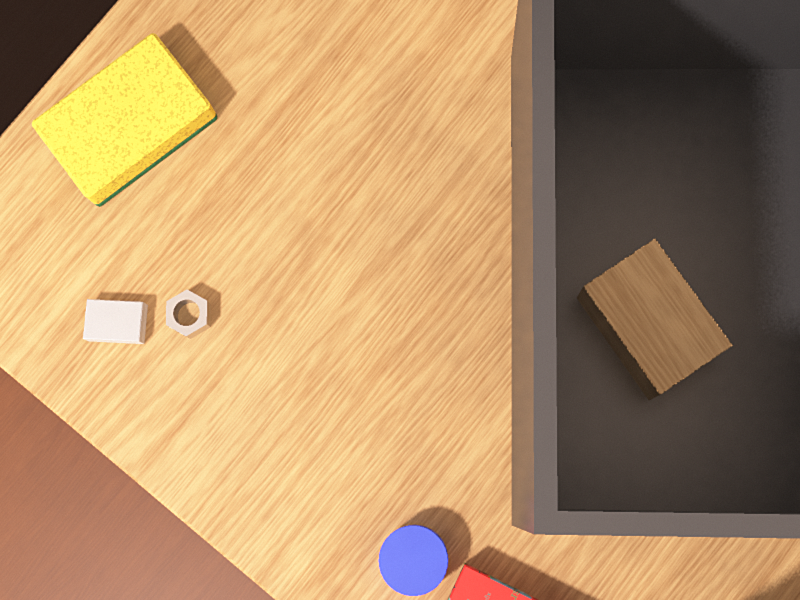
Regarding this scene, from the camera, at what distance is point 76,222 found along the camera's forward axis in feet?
2.59

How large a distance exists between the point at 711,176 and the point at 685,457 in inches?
6.99

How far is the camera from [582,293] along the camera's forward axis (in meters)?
0.74

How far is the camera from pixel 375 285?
2.539 ft

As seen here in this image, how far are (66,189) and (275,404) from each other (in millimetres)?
197

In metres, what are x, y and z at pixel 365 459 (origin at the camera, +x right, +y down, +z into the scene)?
(-0.021, 0.099, 0.756)

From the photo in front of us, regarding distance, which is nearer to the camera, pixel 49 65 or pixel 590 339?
pixel 590 339

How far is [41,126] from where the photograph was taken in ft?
2.53

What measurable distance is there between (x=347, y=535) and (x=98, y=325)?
0.665ft

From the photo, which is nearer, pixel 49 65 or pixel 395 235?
pixel 395 235

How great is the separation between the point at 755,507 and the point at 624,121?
253 millimetres

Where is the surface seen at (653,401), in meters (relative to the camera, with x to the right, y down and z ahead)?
(0.156, 0.062, 0.751)

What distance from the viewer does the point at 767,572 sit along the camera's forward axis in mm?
734

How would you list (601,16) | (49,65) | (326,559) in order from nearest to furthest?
(601,16)
(326,559)
(49,65)

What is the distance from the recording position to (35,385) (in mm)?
773

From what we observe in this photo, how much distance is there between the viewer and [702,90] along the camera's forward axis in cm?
78.2

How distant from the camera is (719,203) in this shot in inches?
30.29

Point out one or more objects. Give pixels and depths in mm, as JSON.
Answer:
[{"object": "nut", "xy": [178, 304], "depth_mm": 768}, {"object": "block", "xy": [652, 319], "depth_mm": 717}]
